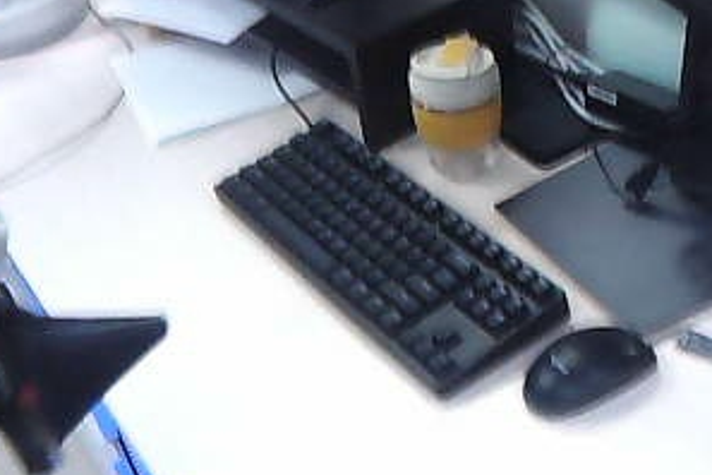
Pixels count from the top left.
<question>Looking at the picture, what's the actual width of the black mouse at column 586, row 368 in meters? Roughly is fine.</question>
<answer>0.06</answer>
<question>From this vantage point, how far off is the black mouse at column 586, row 368 in meters? Roughly is fine.</question>
<answer>0.82</answer>
<question>Compute the real length of the black mouse at column 586, row 368. Measure in meters. Roughly is fine.</question>
<answer>0.10</answer>
